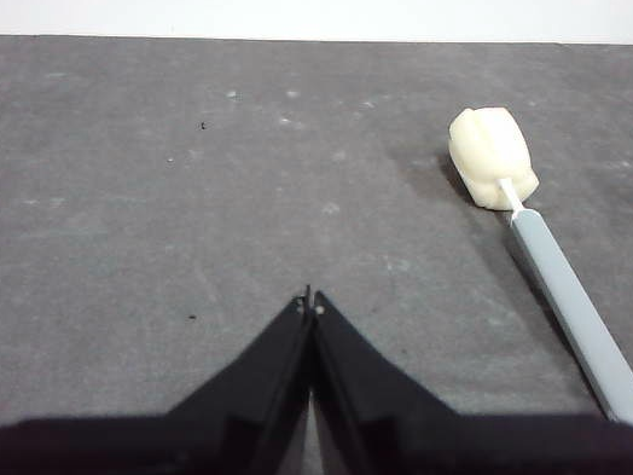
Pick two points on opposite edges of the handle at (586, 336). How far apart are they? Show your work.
True size ≈ 2.0 cm
Edge pixels: (571, 346), (605, 326)
Apparent size = √((605 − 571)² + (346 − 326)²) = 39 px
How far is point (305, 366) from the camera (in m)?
0.114
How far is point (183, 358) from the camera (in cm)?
26.8
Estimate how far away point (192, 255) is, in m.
0.337
